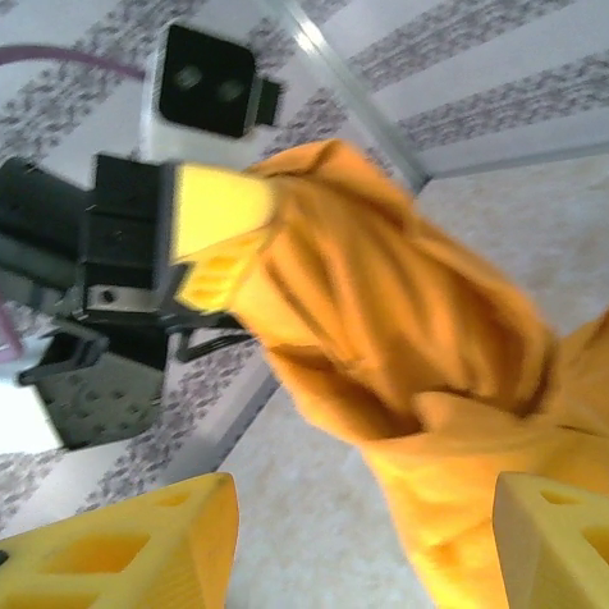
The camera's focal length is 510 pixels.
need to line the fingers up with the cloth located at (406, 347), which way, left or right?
right

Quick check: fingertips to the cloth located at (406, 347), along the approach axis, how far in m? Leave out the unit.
0.074

